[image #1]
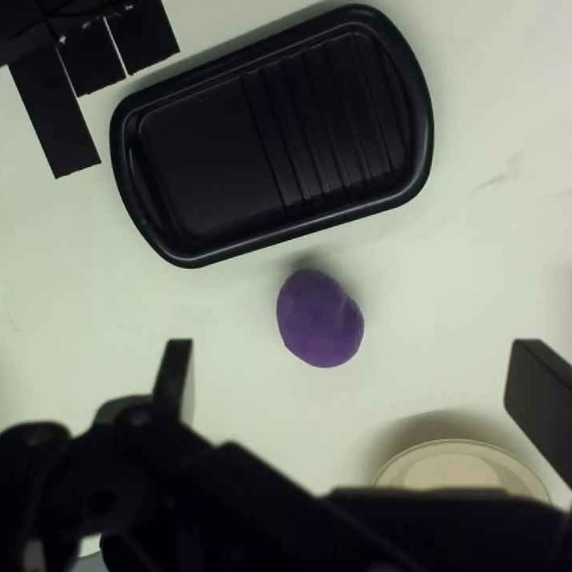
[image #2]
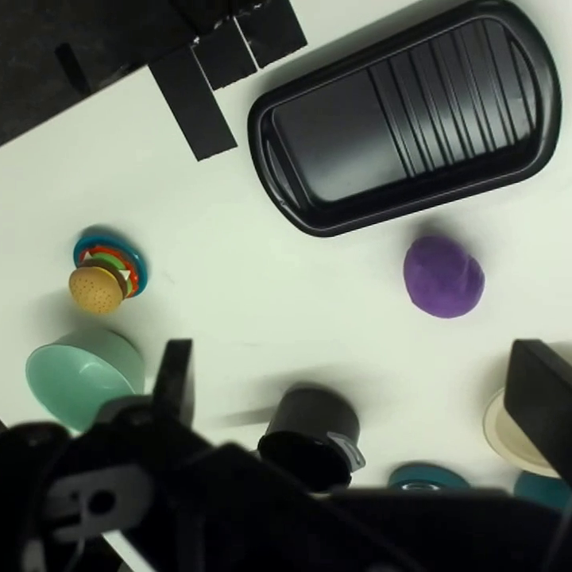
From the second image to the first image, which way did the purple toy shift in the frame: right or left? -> left
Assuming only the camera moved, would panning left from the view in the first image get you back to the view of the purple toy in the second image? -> yes
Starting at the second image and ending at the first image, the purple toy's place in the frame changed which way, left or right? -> left
